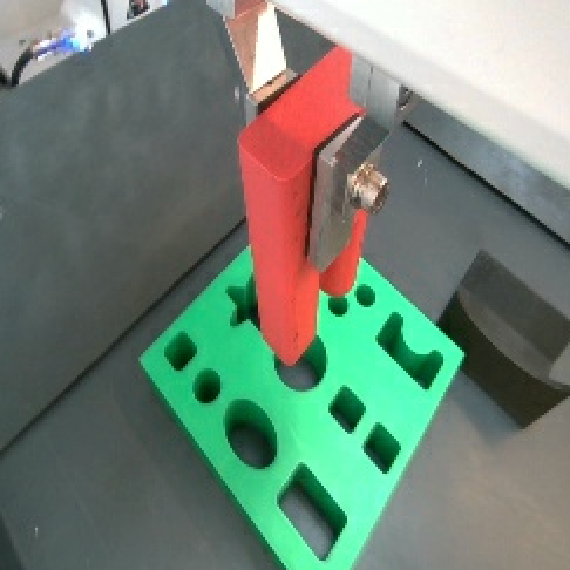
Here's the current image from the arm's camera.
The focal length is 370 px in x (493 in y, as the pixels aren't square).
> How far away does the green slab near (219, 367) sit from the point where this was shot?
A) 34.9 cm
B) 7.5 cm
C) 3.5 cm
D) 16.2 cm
A)
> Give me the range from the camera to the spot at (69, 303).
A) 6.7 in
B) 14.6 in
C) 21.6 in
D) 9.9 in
B)
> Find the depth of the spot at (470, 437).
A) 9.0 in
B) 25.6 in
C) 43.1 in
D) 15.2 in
D)
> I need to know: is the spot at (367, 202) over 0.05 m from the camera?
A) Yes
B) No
A)
